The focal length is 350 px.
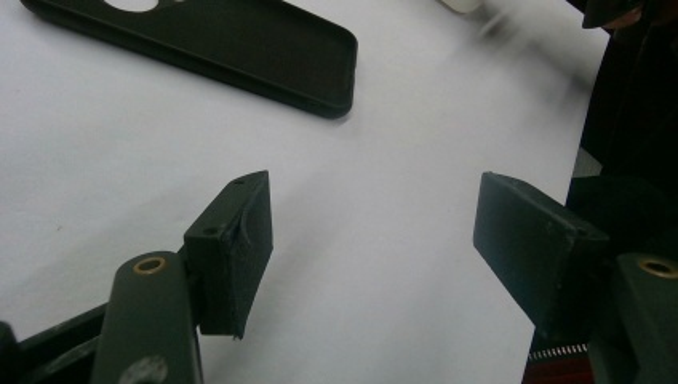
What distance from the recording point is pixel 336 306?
0.15m

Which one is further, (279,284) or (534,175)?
(534,175)

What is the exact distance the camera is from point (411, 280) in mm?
167

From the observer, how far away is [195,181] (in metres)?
0.15

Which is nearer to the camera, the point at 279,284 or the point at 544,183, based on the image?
the point at 279,284

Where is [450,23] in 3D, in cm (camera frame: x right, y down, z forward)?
(10.0, -15.3, 31.2)

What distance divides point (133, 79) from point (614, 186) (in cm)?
36.9

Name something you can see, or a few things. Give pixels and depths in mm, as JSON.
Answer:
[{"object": "phone", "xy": [223, 44], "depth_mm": 194}]

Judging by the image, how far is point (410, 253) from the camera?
0.17 m

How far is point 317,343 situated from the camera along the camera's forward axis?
0.450 ft

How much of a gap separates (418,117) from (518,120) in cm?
10.1

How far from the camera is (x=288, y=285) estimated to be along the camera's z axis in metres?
0.14

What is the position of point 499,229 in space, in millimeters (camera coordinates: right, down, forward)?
(44, 10, 94)

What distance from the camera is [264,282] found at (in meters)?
0.14

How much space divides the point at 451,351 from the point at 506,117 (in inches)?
7.43

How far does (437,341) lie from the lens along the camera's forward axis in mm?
156

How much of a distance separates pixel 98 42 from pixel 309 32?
11.7cm

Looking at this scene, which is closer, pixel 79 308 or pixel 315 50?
pixel 79 308
